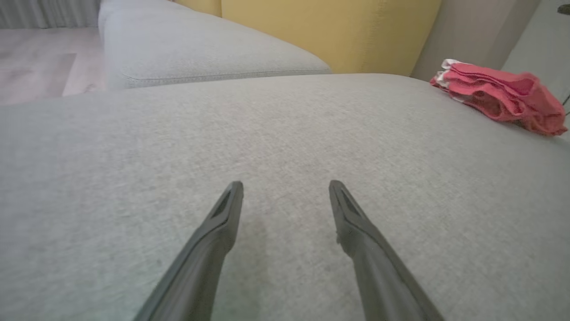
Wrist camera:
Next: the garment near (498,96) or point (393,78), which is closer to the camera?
The garment near (498,96).
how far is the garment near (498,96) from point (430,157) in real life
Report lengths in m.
0.221 metres.
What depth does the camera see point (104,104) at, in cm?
19.3 centimetres.
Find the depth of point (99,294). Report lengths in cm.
7.7 centimetres.
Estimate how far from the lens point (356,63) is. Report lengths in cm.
64.5 centimetres.
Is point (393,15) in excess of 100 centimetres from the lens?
No.
